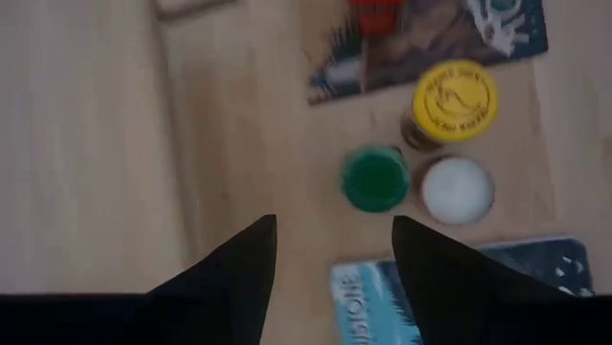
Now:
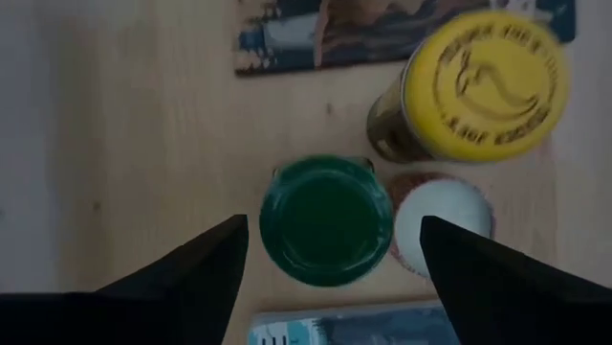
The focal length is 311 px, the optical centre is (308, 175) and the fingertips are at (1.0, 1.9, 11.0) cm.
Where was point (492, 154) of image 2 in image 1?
[461, 137]
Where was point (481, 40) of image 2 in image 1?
[447, 79]
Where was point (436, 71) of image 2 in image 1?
[425, 97]
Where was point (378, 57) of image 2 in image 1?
[404, 80]
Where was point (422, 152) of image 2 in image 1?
[430, 141]
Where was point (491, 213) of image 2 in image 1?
[490, 177]
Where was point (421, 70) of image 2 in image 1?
[418, 97]
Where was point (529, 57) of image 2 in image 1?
[474, 84]
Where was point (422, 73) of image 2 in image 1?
[419, 98]
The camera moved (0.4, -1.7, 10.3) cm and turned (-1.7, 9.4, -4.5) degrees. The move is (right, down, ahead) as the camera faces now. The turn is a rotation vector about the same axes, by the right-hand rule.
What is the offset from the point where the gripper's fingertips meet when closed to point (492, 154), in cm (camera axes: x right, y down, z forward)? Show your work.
In image 1: (461, 137)
Lens distortion: small
With the camera's turn undone = (461, 137) rotated by (1.7, -9.4, 4.5) degrees = (405, 140)
Parallax in x = 405 - 492 = -87 px
Pixels from centre = 405 - 308 = 97 px
Depth = (focal length * move right - pixels from centre * move ahead) / parallax = (311 * 0.4 - 97 * 10.3) / (-87) = (124.4 - 999.1) / (-87) = -874.7 / (-87) = 10.1 cm
Right of the camera = (x - centre x) * depth / focal length = (492 - 308) * 10.1 / 311 = 6.0 cm
Down from the camera = (y - centre y) * depth / focal length = (154 - 175) * 10.1 / 311 = -0.7 cm
From the fingertips = (right, down, depth) - fingertips = (6.0, -0.7, 10.1) - (1.0, 1.9, 11.0) = (5.0, -2.6, -0.9) cm
Between the fingers? no
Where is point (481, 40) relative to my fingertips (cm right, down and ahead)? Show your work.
In image 1: (447, 79)
Lens distortion: small
With the camera's turn undone = (447, 79) rotated by (1.7, -9.4, 4.5) degrees = (397, 83)
Parallax in x = 397 - 481 = -84 px
Pixels from centre = 397 - 308 = 89 px
Depth = (focal length * move right - pixels from centre * move ahead) / parallax = (311 * 0.4 - 89 * 10.3) / (-84) = (124.4 - 916.7) / (-84) = -792.3 / (-84) = 9.4 cm
Right of the camera = (x - centre x) * depth / focal length = (481 - 308) * 9.4 / 311 = 5.2 cm
Down from the camera = (y - centre y) * depth / focal length = (40 - 175) * 9.4 / 311 = -4.1 cm
From the fingertips = (right, down, depth) - fingertips = (5.2, -4.1, 9.4) - (1.0, 1.9, 11.0) = (4.2, -6.0, -1.6) cm
Between the fingers? no
